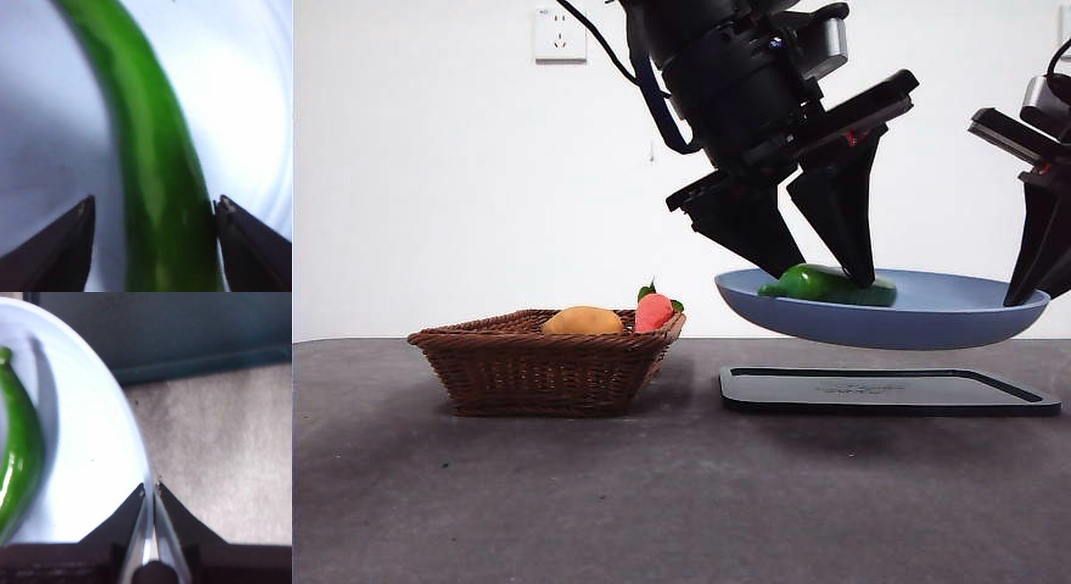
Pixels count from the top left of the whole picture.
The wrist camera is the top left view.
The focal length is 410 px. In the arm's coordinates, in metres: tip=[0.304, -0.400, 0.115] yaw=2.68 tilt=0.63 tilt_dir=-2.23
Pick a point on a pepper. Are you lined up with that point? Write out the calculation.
Pepper: at (142, 137)
Going straight down, the gripper lands at: (144, 215)
Gap right in the image ~ 0.001 m
Gap up in the image ~ 0.036 m
Image right, in the arm's axes = (cos(yaw), sin(yaw)) = (cos(2.68), sin(2.68)) = (-0.895, 0.445)
Image up, in the arm's axes = (-sin(yaw), cos(yaw)) = (-0.445, -0.895)
Move = gap right * image right + gap up * image up = 0.001 * (-0.895, 0.445) + 0.036 * (-0.445, -0.895) = (-0.017, -0.032) m
Goal = tip + move = (0.304, -0.400) + (-0.017, -0.032) = (0.287, -0.432) m
Length of the move = sqrt((-0.017)**2 + (-0.032)**2) = 0.036 m
Lined up (within 0.02 m)? 0.036 >= 0.02, so no
